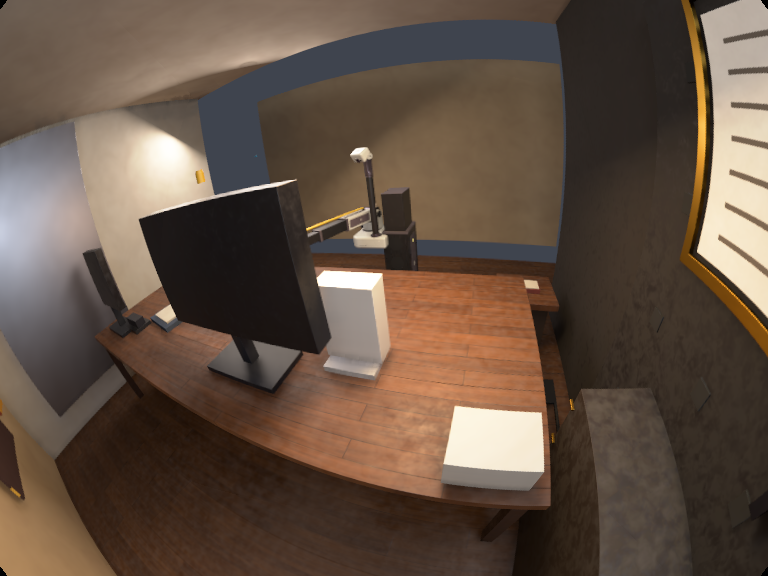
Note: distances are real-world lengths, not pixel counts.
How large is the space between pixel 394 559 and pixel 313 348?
3.720ft

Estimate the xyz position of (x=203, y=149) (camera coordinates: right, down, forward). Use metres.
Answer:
(-2.302, -1.766, 2.842)

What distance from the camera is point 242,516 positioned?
1116 mm

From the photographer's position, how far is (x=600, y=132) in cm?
115.2

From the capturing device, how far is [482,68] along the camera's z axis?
9.727ft

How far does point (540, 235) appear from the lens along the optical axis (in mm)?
3902

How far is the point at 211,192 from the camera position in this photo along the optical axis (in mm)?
3114

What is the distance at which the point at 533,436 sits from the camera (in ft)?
2.104

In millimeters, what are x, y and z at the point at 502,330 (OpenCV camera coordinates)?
(565, 203, 1274)

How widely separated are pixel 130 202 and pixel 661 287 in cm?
396.9

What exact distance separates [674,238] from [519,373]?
0.796m

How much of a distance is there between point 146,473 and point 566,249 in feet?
12.151

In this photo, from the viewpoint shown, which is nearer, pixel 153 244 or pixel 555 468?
pixel 555 468

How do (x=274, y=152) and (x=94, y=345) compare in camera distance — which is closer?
(x=94, y=345)

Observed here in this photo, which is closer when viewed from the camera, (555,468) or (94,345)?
(555,468)

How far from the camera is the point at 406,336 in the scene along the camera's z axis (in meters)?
1.325

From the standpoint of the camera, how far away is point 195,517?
1.047 m

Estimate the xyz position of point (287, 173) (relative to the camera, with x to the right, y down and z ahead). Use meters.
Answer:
(-1.744, -2.070, 4.686)

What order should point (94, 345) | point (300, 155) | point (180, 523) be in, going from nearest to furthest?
1. point (180, 523)
2. point (94, 345)
3. point (300, 155)

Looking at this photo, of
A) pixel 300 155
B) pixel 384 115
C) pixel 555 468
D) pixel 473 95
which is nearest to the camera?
pixel 555 468

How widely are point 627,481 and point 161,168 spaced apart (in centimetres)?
412.8

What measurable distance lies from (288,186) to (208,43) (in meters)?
1.972

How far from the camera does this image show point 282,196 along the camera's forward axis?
705 mm
